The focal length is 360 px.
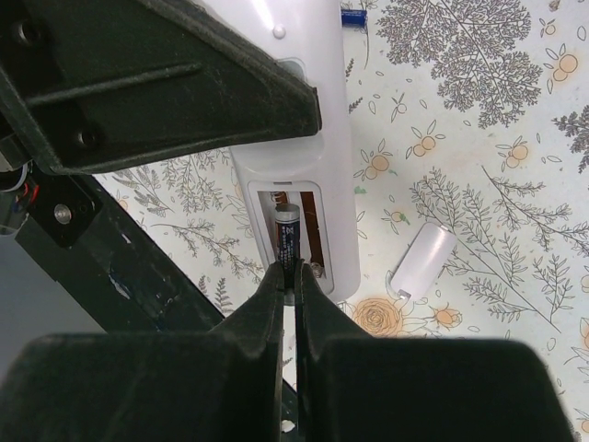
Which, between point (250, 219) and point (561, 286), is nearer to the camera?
point (250, 219)

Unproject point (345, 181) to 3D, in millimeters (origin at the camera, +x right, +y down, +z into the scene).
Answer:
(18, -15, 128)

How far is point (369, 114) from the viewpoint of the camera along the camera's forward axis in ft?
0.87

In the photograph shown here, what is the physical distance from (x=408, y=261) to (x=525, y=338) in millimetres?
106

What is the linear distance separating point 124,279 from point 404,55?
31.9 centimetres

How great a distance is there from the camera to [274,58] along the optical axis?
0.10m

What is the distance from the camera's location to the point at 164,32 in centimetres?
9.3

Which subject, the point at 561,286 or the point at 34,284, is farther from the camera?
the point at 34,284

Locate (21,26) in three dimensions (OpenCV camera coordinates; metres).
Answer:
(-0.071, -0.051, 0.093)

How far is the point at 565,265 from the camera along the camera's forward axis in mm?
255

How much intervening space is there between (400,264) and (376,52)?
0.16 meters

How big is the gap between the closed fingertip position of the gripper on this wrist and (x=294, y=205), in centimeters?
3.0

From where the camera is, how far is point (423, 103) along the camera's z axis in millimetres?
255

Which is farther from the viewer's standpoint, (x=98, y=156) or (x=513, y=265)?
(x=513, y=265)

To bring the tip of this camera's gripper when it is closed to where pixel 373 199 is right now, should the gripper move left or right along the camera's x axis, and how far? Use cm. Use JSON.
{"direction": "right", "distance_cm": 6.2}

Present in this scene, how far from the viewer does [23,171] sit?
1.106 feet

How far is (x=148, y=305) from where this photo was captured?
0.36 m

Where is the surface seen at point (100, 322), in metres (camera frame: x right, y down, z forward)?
(-0.204, 0.103, 0.378)

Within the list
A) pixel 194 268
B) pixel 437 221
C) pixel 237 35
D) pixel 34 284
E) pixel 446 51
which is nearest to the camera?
pixel 237 35

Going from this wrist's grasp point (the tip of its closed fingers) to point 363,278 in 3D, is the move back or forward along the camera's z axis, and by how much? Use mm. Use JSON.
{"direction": "forward", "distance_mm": 146}

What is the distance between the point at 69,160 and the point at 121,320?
1.008 ft

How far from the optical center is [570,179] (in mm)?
243

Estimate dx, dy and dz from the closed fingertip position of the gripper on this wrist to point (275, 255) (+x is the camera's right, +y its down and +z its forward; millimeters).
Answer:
(-7, -6, 5)

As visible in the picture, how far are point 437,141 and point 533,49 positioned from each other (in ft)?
0.26

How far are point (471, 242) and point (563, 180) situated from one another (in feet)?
0.23

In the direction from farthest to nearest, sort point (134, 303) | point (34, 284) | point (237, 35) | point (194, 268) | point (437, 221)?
1. point (34, 284)
2. point (134, 303)
3. point (194, 268)
4. point (437, 221)
5. point (237, 35)

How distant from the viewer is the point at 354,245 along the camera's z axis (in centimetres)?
15.0
